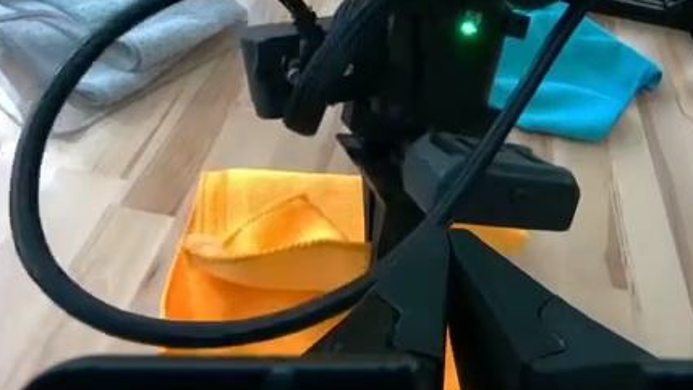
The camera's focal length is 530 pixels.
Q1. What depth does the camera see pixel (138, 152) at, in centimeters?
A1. 38.5 cm

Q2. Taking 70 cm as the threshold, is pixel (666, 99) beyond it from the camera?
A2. no

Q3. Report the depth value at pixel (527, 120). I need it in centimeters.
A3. 42.0 cm

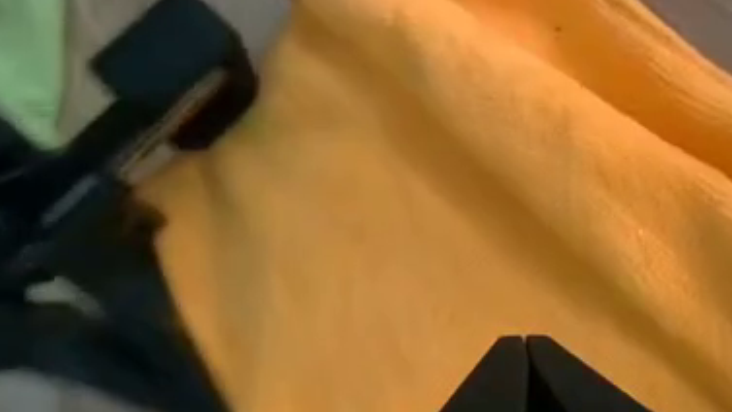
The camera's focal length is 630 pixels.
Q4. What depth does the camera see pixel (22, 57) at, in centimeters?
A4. 34.8 cm

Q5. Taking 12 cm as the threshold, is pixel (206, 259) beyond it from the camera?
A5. yes

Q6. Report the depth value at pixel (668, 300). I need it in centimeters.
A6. 13.1 cm

